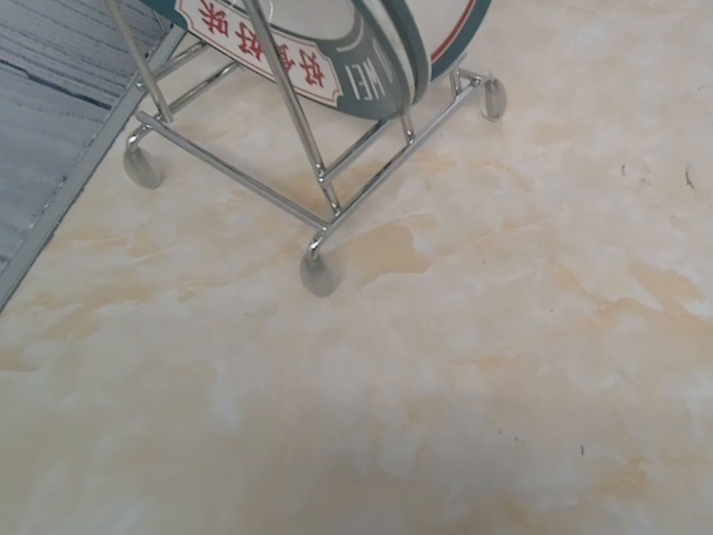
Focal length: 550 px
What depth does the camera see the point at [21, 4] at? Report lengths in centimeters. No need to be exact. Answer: Depth: 31cm.
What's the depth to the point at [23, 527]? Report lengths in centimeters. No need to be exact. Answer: Roughly 19cm from the viewpoint.
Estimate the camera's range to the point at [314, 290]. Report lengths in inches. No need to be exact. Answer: Roughly 8in.
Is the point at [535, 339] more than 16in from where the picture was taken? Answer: no
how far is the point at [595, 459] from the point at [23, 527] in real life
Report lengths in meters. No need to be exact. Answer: Estimated: 0.18m.
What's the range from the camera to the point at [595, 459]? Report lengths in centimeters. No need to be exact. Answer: Estimated at 16cm.
